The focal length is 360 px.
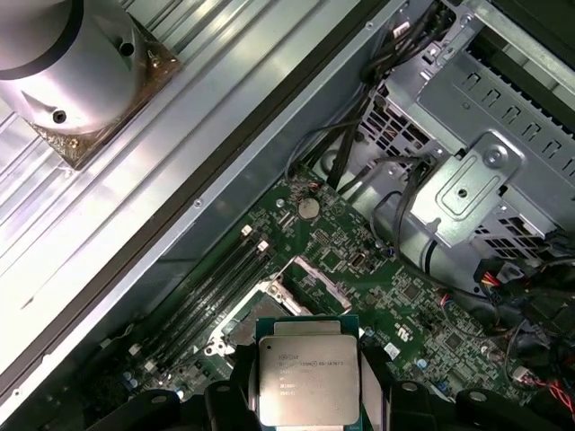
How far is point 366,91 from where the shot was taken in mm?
330

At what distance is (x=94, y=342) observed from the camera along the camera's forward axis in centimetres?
26.8

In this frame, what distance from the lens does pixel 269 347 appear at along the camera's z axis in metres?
0.147

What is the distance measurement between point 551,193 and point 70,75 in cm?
39.1

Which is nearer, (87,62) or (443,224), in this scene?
(443,224)

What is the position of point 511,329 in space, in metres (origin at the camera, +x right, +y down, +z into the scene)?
(0.200, 0.097, 0.314)

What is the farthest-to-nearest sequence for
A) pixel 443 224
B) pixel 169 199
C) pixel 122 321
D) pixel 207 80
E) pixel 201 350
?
1. pixel 207 80
2. pixel 201 350
3. pixel 122 321
4. pixel 443 224
5. pixel 169 199

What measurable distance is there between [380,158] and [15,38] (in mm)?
308

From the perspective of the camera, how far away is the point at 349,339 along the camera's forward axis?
14.7 centimetres

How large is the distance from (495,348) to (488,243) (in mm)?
97

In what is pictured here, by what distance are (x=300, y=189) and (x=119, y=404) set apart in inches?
10.35

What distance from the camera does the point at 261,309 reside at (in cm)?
32.9

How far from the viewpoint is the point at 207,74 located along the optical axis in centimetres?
37.8

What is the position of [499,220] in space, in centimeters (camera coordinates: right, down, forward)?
(17.1, 0.0, 28.4)

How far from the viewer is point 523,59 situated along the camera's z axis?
10.30 inches

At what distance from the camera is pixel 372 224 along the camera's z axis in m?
0.336

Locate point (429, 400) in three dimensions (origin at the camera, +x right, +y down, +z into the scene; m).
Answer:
(0.043, 0.054, 0.105)

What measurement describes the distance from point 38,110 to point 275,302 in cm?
28.7

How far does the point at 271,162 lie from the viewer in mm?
273

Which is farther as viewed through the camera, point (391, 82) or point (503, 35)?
point (391, 82)

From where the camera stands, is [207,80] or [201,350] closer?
[201,350]

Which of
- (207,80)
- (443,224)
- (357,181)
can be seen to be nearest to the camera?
(443,224)

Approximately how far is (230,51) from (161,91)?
8.5 cm
